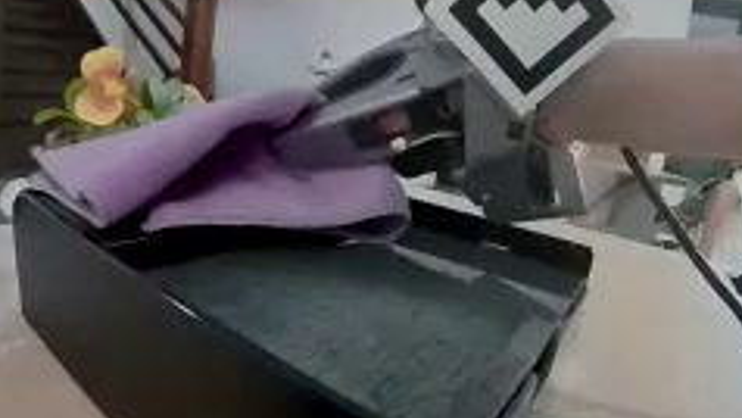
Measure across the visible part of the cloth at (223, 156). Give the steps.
Physical span: about 6.3 cm
Opposite edges: (221, 222), (226, 101)
Apparent span = sqrt((226 - 221)^2 + (222 - 101)^2) = 121 px
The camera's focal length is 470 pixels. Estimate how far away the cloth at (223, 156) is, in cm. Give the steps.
Depth = focal length * physical span / apparent span = 470 * 6.3 / 121 = 24.5 cm
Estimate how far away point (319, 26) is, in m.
3.566
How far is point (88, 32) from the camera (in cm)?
327.6
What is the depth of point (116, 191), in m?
0.198
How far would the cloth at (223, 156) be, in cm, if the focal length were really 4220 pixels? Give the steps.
Depth = focal length * physical span / apparent span = 4220 * 6.3 / 121 = 219.7 cm
